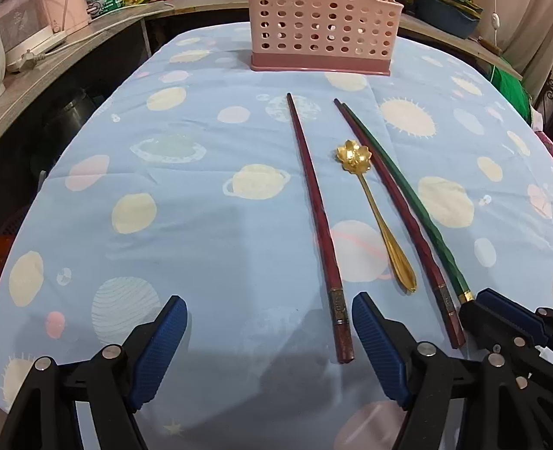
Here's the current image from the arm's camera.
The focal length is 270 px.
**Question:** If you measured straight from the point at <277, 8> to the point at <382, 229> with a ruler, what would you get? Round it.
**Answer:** 25 cm

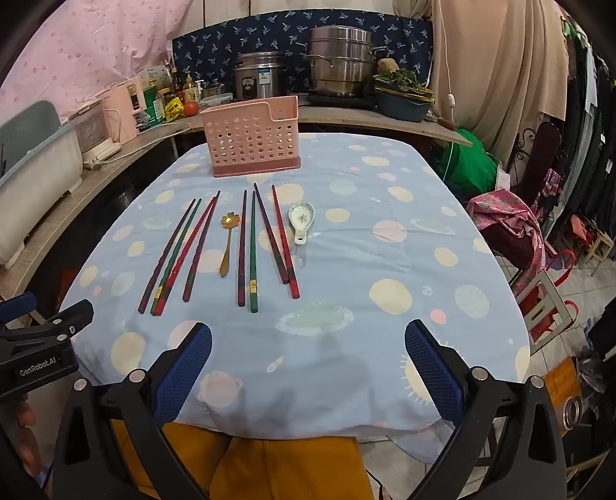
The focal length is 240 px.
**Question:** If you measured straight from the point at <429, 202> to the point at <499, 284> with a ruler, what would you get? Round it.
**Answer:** 19 cm

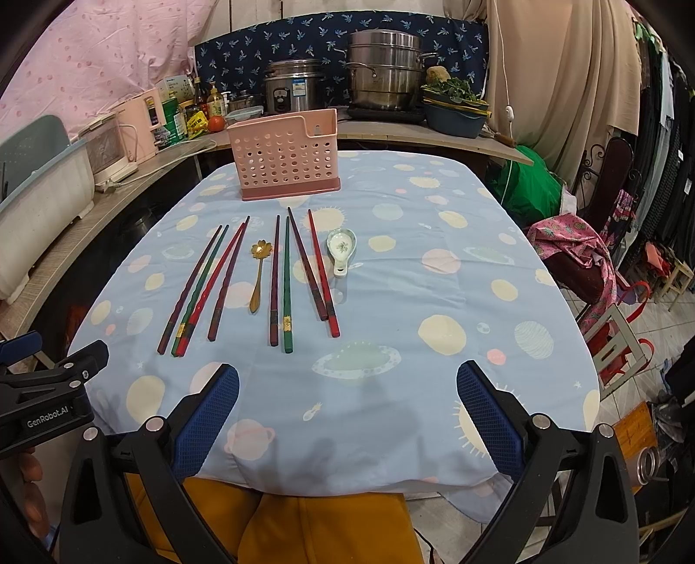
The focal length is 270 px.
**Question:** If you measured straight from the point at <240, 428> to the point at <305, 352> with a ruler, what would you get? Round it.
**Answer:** 9 cm

